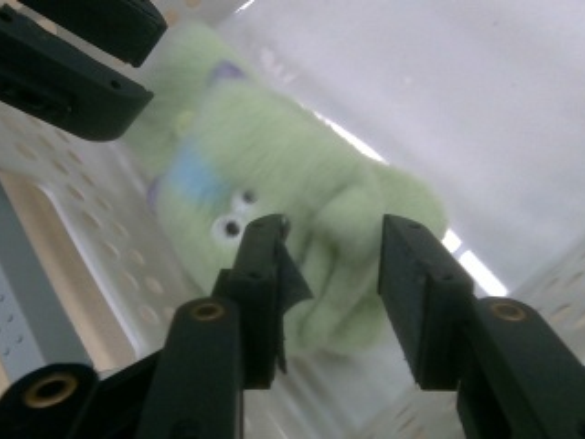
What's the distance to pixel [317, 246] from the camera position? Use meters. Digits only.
0.101
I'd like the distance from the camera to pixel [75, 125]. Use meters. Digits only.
0.119
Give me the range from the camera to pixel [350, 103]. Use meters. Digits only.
0.183
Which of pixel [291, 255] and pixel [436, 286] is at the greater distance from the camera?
pixel [291, 255]
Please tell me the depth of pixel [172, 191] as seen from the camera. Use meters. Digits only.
0.129
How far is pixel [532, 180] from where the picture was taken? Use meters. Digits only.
0.156
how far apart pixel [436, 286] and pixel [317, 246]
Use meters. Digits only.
0.036
